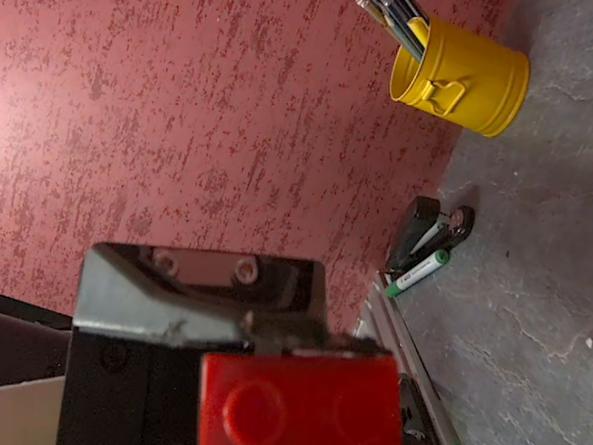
Q: If this photo were printed on thin paper and viewed from the front, which side would the yellow pencil cup at 468,77 be on, left or right?
A: right
Q: Suppose you trimmed away the right half of the picture. Would most of the yellow pencil cup at 468,77 remain?
A: no
